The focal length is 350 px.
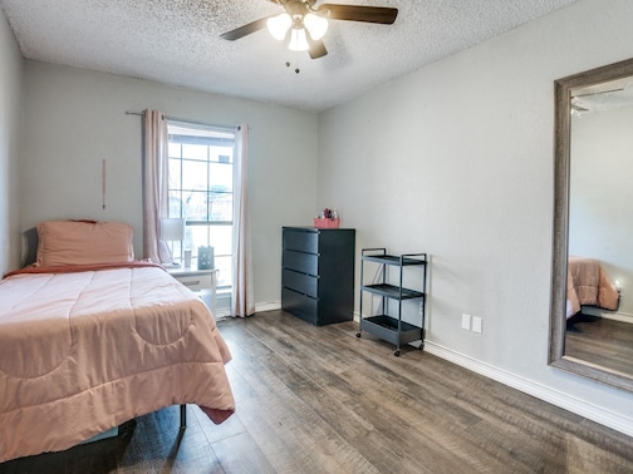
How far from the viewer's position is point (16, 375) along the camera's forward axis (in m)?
1.33

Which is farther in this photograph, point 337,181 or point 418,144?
point 337,181

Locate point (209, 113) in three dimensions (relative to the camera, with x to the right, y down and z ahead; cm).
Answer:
(-117, -135, 378)

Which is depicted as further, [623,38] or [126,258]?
[126,258]

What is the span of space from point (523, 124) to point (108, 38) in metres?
3.06

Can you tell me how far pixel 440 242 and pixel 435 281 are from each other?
33 centimetres

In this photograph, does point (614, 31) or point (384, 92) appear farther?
point (384, 92)

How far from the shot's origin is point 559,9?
213cm

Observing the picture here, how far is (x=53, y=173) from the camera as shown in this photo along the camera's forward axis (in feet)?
10.1

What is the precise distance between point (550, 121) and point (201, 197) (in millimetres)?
3285

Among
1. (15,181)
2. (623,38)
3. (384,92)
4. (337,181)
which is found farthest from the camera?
(337,181)

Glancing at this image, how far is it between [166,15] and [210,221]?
2.15m

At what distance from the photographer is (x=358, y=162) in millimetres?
3830

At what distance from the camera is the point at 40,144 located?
9.97 ft

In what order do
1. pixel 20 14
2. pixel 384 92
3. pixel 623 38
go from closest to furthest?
pixel 623 38 → pixel 20 14 → pixel 384 92

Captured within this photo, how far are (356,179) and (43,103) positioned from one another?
300 centimetres

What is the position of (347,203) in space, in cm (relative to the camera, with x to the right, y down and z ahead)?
(35, -39, 402)

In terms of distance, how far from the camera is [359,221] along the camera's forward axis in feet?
12.6

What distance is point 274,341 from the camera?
10.4 feet

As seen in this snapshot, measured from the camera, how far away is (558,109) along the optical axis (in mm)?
2129

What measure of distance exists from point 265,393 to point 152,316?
0.99 metres

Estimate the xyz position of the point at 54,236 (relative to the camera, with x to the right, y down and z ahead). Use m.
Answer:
(-2.13, -0.01, 2.85)

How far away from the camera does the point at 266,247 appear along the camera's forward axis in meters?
4.22
